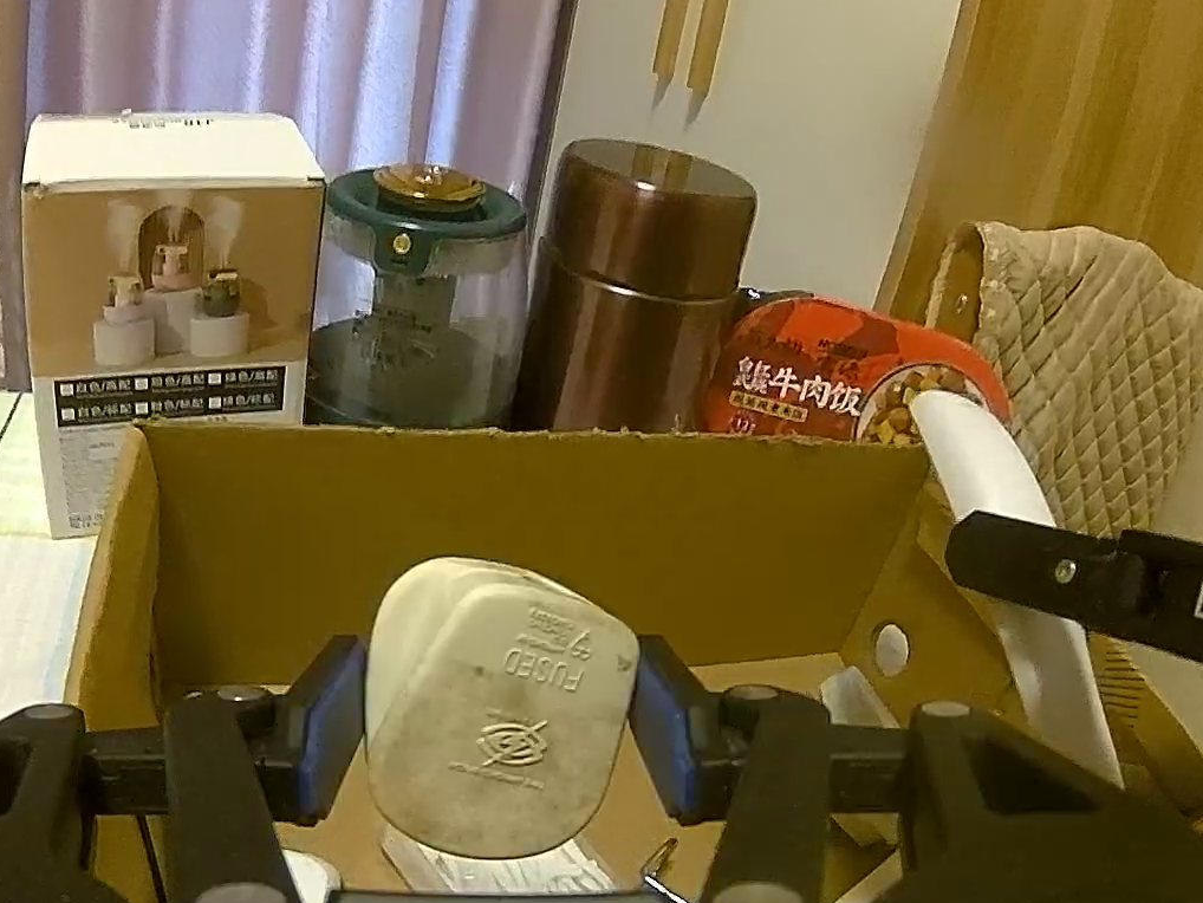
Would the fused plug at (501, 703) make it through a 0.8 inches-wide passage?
no
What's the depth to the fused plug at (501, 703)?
I'd say 5.3 inches.
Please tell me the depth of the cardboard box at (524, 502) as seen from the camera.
Estimated at 12.7 inches.
